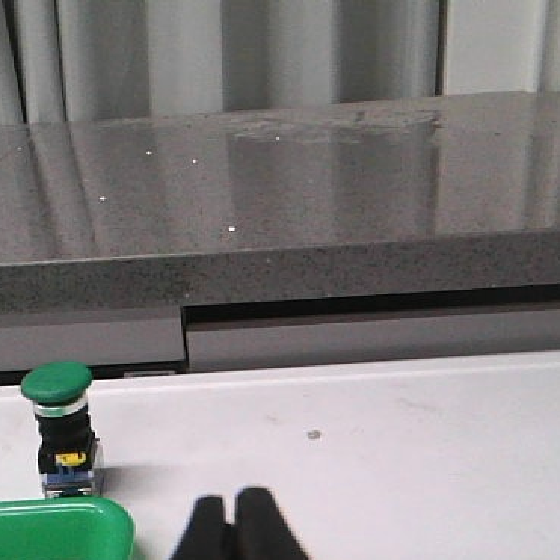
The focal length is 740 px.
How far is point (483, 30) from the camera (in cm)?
105.0
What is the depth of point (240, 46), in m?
1.053
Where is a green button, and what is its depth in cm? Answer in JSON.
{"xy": [55, 384], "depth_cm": 39.9}
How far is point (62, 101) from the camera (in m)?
1.063
